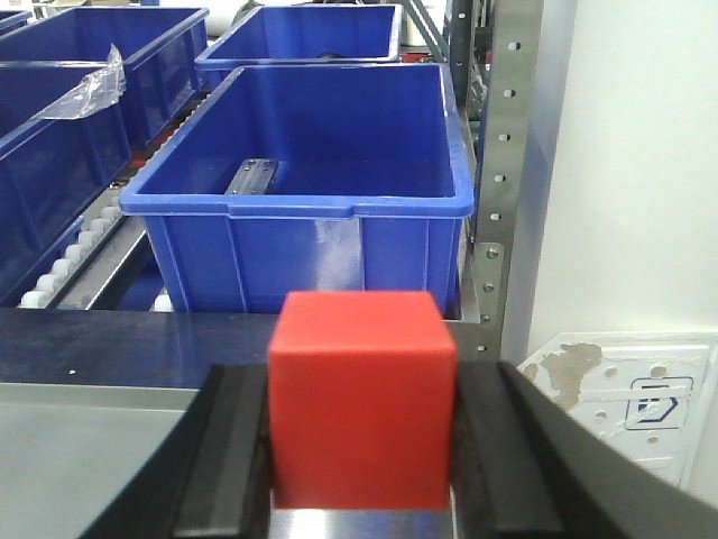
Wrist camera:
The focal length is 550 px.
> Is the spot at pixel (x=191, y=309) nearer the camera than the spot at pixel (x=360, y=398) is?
No
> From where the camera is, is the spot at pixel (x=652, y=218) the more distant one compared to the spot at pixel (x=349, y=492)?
Yes
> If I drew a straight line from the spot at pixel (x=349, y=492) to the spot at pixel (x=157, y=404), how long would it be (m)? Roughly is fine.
Roughly 0.39 m
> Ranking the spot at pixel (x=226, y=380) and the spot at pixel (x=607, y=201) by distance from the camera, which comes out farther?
The spot at pixel (x=607, y=201)
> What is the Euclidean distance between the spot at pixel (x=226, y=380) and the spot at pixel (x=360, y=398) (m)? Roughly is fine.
Roughly 0.03 m
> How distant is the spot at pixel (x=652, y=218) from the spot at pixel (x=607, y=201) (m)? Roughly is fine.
Roughly 0.06 m
